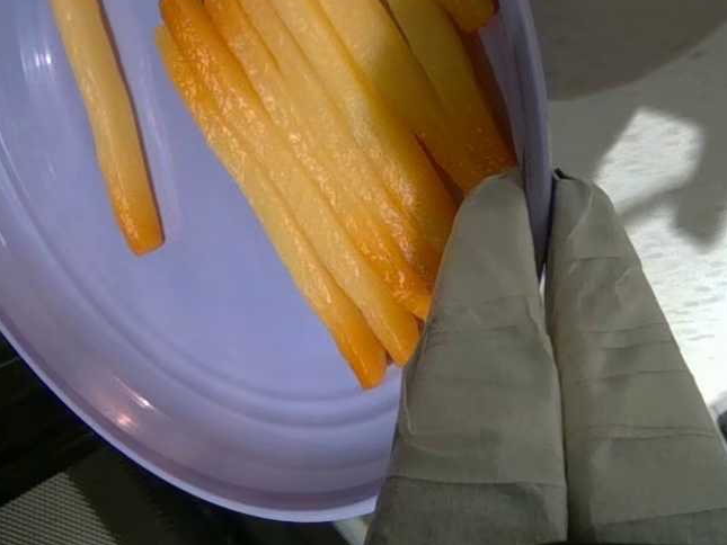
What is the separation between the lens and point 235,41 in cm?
16.5

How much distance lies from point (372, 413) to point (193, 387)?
0.060 meters

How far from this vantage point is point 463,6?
130mm

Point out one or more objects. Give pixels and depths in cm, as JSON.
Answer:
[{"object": "single fry", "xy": [92, 65], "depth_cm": 19.5}, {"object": "fries", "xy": [326, 98], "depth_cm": 15.4}]

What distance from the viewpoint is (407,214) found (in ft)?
0.484

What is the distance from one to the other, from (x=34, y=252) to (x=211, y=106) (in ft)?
0.285

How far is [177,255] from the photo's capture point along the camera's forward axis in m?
0.208

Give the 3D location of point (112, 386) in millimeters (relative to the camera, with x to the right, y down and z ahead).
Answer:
(-70, 32, 217)

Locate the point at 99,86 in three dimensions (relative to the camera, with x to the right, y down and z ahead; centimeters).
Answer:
(-6.7, -4.8, 19.6)

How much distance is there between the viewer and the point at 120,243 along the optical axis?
0.218 metres

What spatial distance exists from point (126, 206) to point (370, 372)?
0.280 feet

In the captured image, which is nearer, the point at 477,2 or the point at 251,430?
the point at 477,2

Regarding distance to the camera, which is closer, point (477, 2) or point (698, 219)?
point (477, 2)

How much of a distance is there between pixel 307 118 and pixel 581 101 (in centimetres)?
12.5

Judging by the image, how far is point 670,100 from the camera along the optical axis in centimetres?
22.3

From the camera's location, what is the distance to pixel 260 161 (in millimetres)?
166

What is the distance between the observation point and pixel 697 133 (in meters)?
0.221
